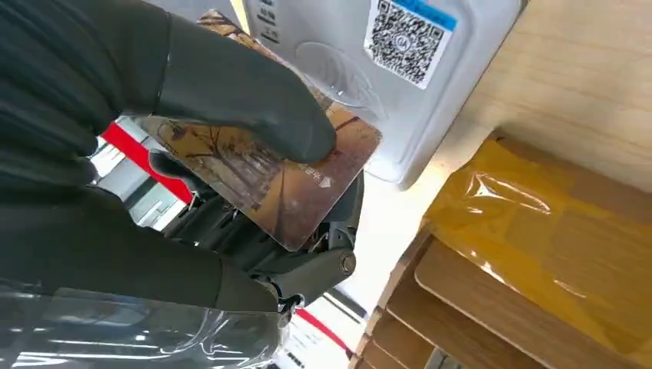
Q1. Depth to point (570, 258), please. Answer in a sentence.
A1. The depth is 13.6 centimetres.

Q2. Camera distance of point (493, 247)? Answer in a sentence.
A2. That's 14.3 centimetres.

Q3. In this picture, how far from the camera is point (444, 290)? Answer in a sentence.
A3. Its depth is about 13.6 centimetres.

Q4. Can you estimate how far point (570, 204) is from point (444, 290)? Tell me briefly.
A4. Straight line: 7.0 centimetres.

